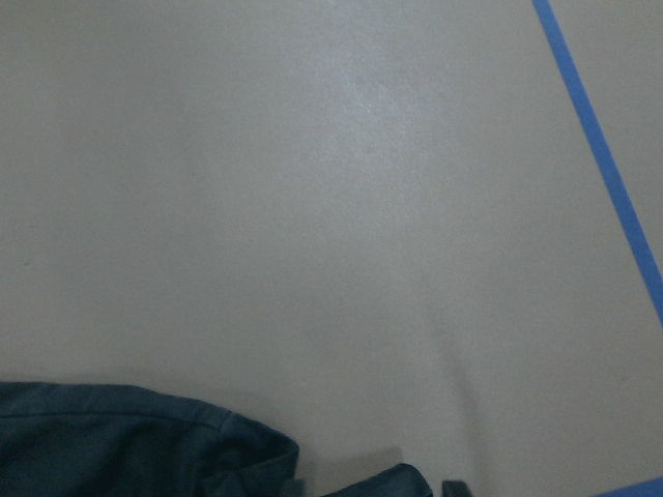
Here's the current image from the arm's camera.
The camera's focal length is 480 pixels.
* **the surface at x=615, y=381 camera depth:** 241mm
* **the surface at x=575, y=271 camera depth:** 255mm
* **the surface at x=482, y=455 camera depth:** 234mm
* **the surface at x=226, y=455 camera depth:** 227mm
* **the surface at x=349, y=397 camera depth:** 242mm
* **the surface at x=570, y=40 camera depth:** 287mm
